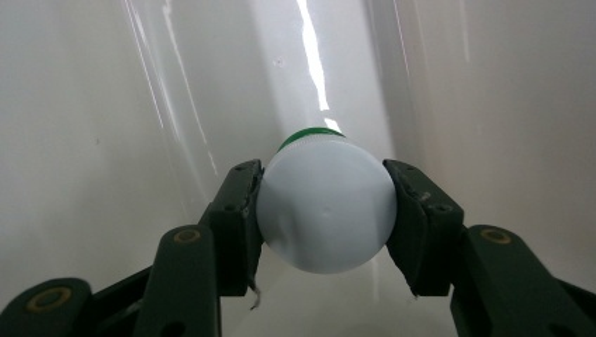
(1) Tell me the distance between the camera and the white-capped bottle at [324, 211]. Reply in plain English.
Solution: I'd say 8.5 cm.
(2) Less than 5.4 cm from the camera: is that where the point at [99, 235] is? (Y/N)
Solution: N
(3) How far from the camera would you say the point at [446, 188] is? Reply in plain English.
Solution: That's 19.8 cm.
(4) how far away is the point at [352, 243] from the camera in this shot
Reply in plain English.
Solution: That's 8.6 cm.
